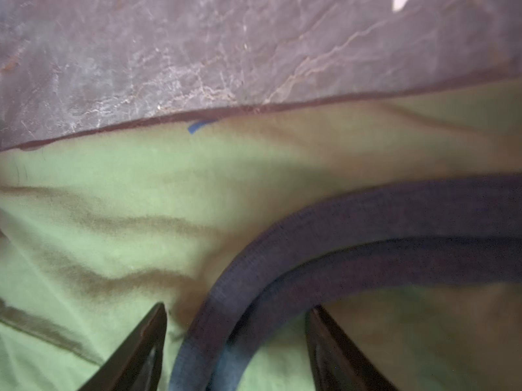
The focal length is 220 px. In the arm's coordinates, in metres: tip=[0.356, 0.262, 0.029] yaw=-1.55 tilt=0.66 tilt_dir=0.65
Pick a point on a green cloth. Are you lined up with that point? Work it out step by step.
Green cloth: pixel (109, 223)
Spot straight below the gripper: (230, 315)
Error right in the image ≈ -0.079 m
Error up in the image ≈ 0.035 m
Image right, in the arm's axes = (cos(yaw), sin(yaw)) = (cos(-1.55), sin(-1.55)) = (0.021, -1.000)
Image up, in the arm's axes = (-sin(yaw), cos(yaw)) = (1.000, 0.021)
Move = error right × image right + error up × image up = -0.079 × (0.021, -1.000) + 0.035 × (1.000, 0.021) = (0.033, 0.080) m
New position = tip + move = (0.356, 0.262) + (0.033, 0.080) = (0.389, 0.342) m
Length of the move = √(0.033² + 0.080²) = 0.087 m
Lined up (within 0.02 m)? 0.087 ≥ 0.02, so no
